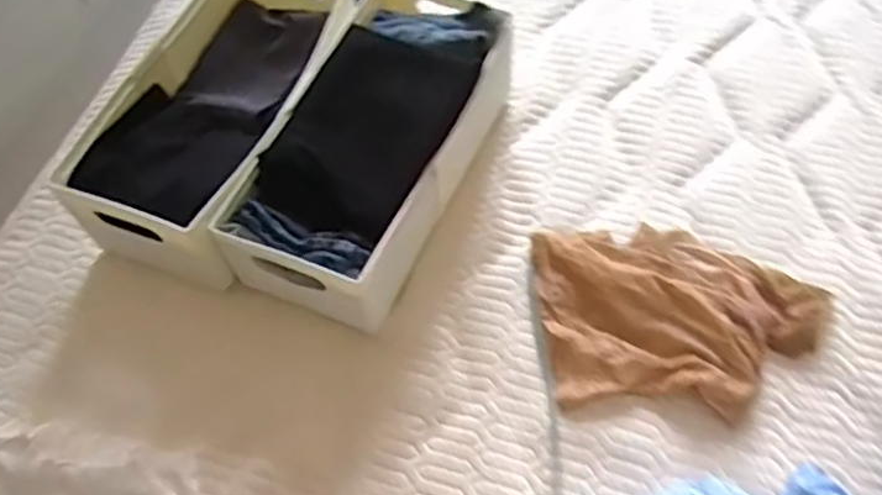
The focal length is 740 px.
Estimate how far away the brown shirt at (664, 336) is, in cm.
88.3
